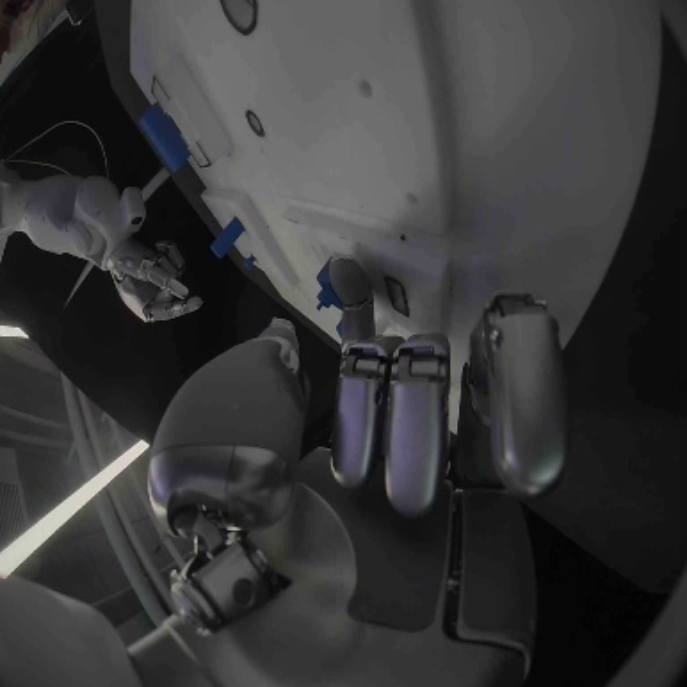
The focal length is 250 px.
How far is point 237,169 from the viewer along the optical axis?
0.538ft

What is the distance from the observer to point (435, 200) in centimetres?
6.3

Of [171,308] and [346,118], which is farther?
[171,308]

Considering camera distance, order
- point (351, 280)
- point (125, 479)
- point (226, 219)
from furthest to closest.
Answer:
point (125, 479) → point (226, 219) → point (351, 280)

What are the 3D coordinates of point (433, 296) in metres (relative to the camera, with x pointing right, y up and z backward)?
(0.038, 0.015, -0.097)

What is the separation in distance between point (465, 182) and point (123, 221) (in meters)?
0.413

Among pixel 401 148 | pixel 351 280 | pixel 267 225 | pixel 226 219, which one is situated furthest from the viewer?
pixel 226 219

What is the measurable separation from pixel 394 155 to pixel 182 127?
168mm

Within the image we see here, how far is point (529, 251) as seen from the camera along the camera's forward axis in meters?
0.060

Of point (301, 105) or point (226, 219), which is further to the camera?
point (226, 219)

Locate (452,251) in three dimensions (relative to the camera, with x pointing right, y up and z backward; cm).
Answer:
(4.2, 2.7, -8.5)

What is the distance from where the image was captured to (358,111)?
56mm

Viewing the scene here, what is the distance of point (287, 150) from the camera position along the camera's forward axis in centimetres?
9.2

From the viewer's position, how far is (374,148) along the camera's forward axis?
0.208 feet

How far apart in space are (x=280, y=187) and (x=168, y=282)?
0.840 ft

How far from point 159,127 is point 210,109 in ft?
0.319

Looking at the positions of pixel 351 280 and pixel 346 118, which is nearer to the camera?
pixel 346 118

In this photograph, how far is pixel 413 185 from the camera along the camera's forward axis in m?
0.065

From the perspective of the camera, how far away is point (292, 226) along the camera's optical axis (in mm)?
149

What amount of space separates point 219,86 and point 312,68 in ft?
0.234

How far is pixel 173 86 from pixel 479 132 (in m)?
0.174

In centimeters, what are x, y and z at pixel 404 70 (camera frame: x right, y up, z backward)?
(1.5, 4.8, -3.9)

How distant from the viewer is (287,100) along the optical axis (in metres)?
0.068
